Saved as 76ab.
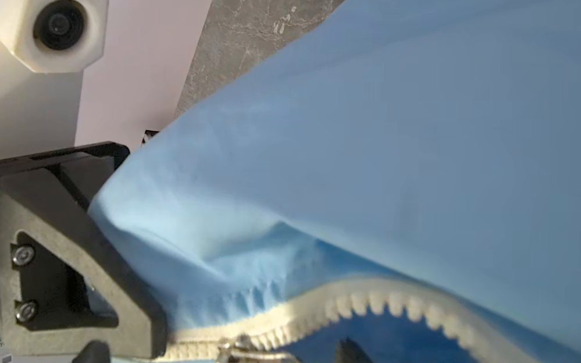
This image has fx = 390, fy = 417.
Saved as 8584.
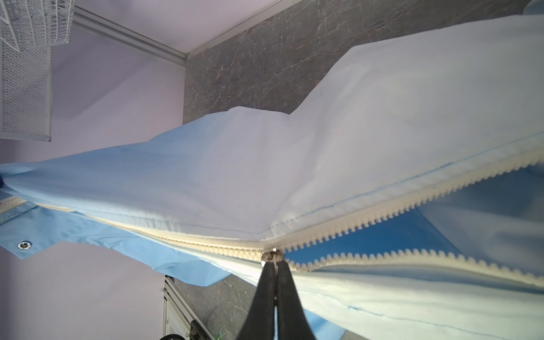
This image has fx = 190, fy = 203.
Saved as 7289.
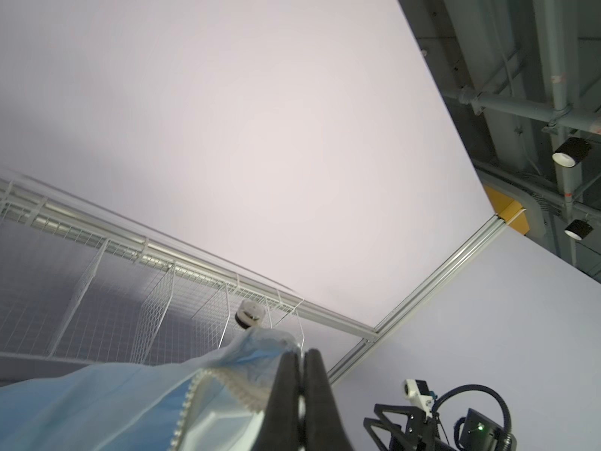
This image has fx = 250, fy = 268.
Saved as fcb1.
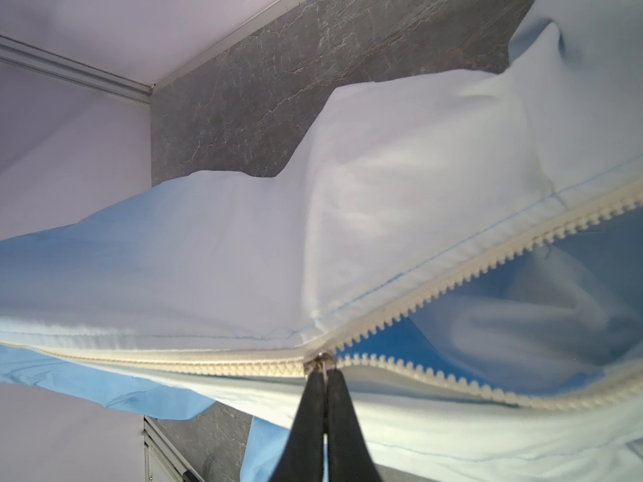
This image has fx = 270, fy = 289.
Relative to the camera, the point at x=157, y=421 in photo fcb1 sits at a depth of 0.640 m.
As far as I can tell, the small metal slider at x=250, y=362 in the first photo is 0.109 m from the camera.
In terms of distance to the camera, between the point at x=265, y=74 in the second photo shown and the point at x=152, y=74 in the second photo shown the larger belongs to the point at x=152, y=74 in the second photo shown.
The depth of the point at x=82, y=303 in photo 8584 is 0.532 m.
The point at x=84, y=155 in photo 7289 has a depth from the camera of 0.349 m.
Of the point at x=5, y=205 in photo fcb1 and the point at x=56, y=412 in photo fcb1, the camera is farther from the point at x=56, y=412 in photo fcb1.
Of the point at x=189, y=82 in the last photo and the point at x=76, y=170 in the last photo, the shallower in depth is the point at x=189, y=82 in the last photo.
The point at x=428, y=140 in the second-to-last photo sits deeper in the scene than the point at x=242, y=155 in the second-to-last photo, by 0.131 m.
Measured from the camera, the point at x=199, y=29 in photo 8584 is 0.486 m away.
